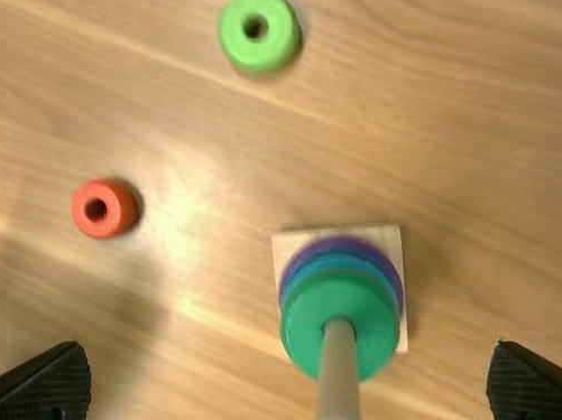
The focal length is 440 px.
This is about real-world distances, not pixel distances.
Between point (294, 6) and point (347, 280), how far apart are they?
0.626 ft

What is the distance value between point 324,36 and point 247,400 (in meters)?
0.266

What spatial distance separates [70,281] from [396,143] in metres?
0.261

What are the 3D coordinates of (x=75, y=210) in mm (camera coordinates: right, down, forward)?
(-144, 0, 306)

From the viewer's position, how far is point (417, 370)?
30.3cm

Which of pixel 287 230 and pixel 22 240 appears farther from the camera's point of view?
pixel 22 240

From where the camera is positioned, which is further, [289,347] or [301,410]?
[301,410]

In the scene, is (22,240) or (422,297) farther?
(22,240)

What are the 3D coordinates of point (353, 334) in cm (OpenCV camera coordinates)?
(3.6, 6.2, 21.6)

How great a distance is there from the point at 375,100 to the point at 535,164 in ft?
0.372

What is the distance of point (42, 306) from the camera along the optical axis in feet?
1.104

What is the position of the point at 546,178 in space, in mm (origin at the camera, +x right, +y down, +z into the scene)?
(175, -21, 282)

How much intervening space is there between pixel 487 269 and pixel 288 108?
0.571ft

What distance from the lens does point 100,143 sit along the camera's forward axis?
32.1 cm

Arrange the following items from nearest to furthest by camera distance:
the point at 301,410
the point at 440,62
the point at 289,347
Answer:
the point at 289,347, the point at 440,62, the point at 301,410

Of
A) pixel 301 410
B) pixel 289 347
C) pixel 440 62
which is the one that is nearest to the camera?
pixel 289 347

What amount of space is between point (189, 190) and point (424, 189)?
0.165m

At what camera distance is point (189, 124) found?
1.021 feet

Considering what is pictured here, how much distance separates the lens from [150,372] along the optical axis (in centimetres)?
32.8

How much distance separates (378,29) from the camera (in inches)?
11.38

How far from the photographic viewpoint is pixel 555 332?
289mm

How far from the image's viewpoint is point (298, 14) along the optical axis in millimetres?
295

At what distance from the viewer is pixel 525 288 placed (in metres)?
0.289
